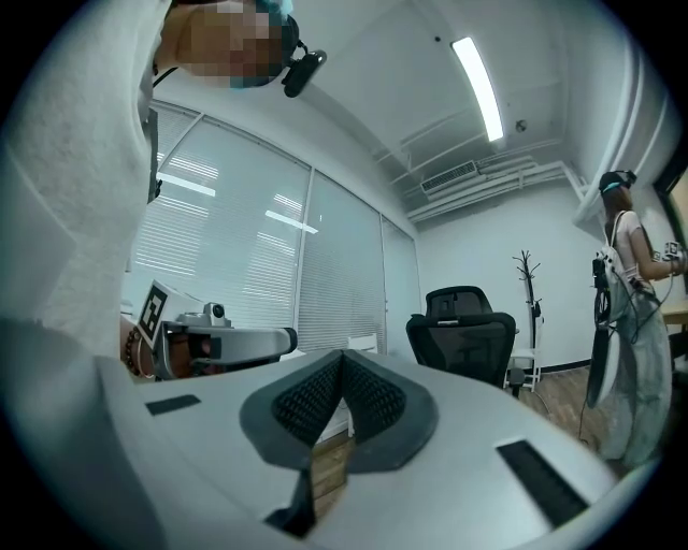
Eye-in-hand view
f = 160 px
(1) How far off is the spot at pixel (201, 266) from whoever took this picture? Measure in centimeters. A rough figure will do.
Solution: 76
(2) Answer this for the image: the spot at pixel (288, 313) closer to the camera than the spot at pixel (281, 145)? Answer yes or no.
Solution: Yes.
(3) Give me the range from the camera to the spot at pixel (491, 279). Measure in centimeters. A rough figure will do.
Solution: 188
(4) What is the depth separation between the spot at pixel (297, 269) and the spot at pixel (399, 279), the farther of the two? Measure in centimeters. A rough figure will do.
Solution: 94
